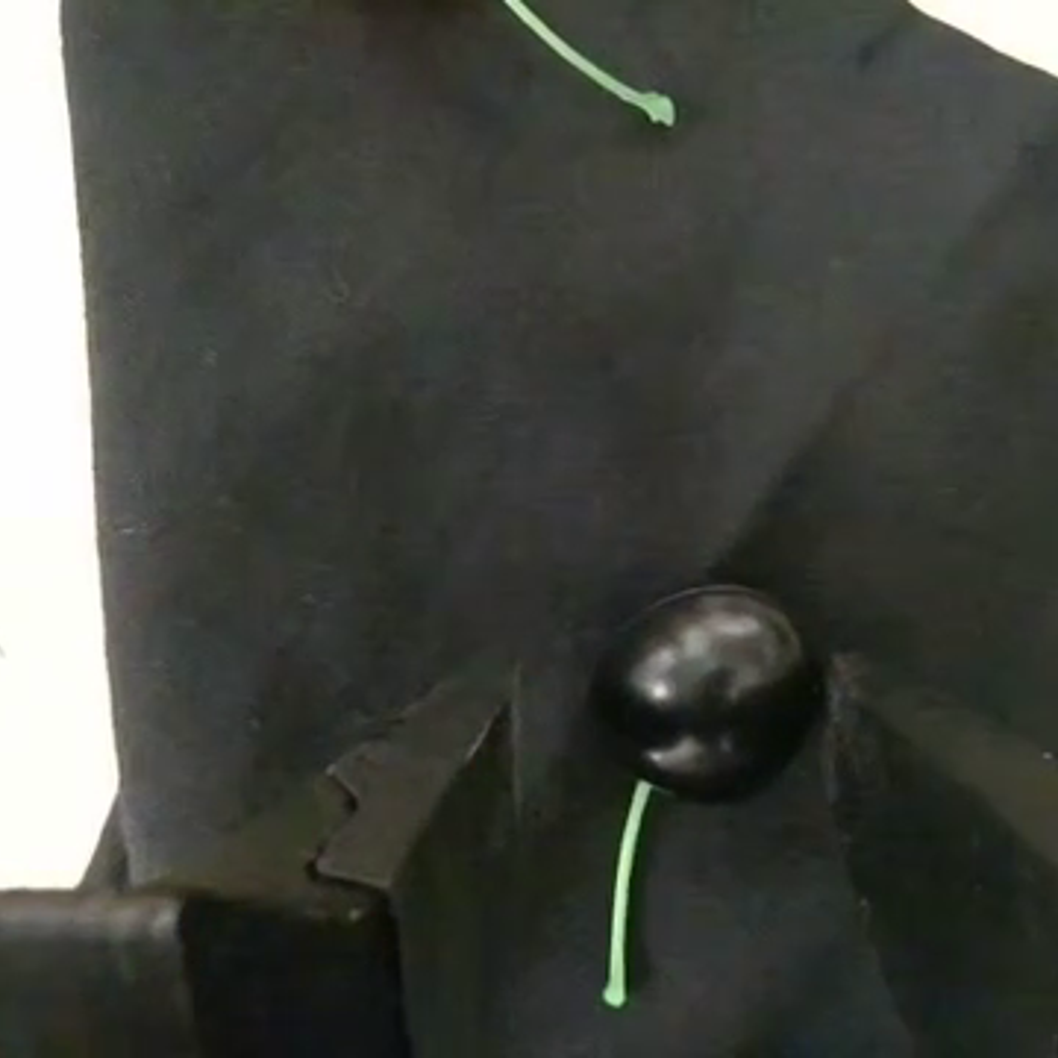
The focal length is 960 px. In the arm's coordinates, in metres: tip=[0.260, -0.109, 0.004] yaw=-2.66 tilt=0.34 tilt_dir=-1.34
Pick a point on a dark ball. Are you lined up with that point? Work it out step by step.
Dark ball: at (786, 706)
Going straight down, the gripper lands at: (688, 705)
Error right in the picture ≈ 0.010 m
Error up in the picture ≈ 0.000 m
Picture right, in the arm's axes = (cos(yaw), sin(yaw)) = (cos(-2.66), sin(-2.66)) = (-0.886, -0.463)
Picture up, in the arm's axes = (-sin(yaw), cos(yaw)) = (0.463, -0.886)
Move = error right × picture right + error up × picture up = 0.010 × (-0.886, -0.463) + 0.000 × (0.463, -0.886) = (-0.009, -0.005) m
Target = tip + move = (0.260, -0.109) + (-0.009, -0.005) = (0.251, -0.114) m
Distance to move = √((-0.009)² + (-0.005)²) = 0.010 m
Lined up (within 0.02 m)? 0.010 < 0.02, so yes
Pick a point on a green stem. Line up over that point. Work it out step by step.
Green stem: at (624, 877)
Going straight down, the gripper lands at: (688, 705)
Error right in the picture ≈ -0.007 m
Error up in the picture ≈ -0.024 m
Picture right, in the arm's axes = (cos(yaw), sin(yaw)) = (cos(-2.66), sin(-2.66)) = (-0.886, -0.463)
Picture up, in the arm's axes = (-sin(yaw), cos(yaw)) = (0.463, -0.886)
Move = error right × picture right + error up × picture up = -0.007 × (-0.886, -0.463) + (-0.024) × (0.463, -0.886) = (-0.005, 0.025) m
Target = tip + move = (0.260, -0.109) + (-0.005, 0.025) = (0.255, -0.084) m
Distance to move = √((-0.005)² + 0.025²) = 0.025 m
Already lined up (within 0.02 m)? 0.025 ≥ 0.02, so no
